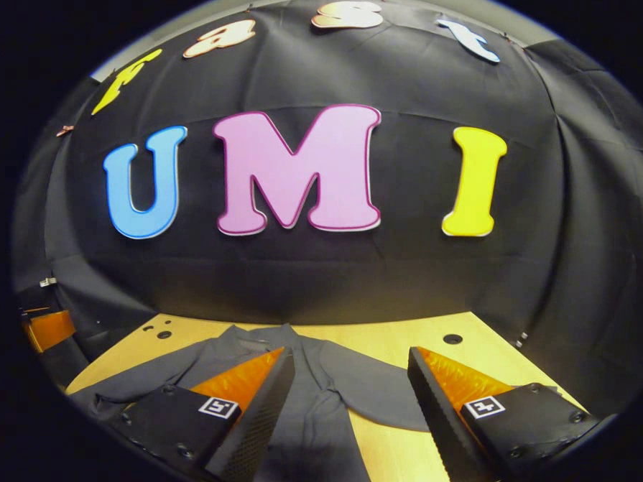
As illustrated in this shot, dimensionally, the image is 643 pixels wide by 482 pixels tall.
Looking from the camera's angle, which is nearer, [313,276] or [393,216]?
[393,216]

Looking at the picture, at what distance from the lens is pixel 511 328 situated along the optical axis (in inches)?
20.67

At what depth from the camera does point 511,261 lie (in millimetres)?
515

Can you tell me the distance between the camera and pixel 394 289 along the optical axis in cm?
55.7

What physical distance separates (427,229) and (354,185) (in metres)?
0.203

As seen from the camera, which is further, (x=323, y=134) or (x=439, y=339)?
(x=439, y=339)

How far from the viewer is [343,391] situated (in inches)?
13.12

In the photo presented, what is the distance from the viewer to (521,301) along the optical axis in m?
0.509

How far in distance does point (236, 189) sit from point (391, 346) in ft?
1.825

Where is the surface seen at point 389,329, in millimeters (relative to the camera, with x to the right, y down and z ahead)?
(188, 284, 585)

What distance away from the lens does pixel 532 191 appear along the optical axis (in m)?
0.442

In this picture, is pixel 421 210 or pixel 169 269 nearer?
pixel 421 210

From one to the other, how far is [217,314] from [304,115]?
65.0 cm

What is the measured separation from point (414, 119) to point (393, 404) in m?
0.652

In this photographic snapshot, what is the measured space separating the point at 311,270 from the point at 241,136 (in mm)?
380

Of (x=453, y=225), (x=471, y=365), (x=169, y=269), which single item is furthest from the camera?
(x=169, y=269)

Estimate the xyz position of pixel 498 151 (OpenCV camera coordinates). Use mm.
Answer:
(444, -277, 419)

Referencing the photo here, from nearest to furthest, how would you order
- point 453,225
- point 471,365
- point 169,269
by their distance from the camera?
1. point 471,365
2. point 453,225
3. point 169,269

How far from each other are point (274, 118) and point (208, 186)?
218mm

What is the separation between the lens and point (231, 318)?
62.7cm

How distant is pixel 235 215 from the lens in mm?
476

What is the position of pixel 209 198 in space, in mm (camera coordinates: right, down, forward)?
(-254, -109, 468)

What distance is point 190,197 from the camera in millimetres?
465
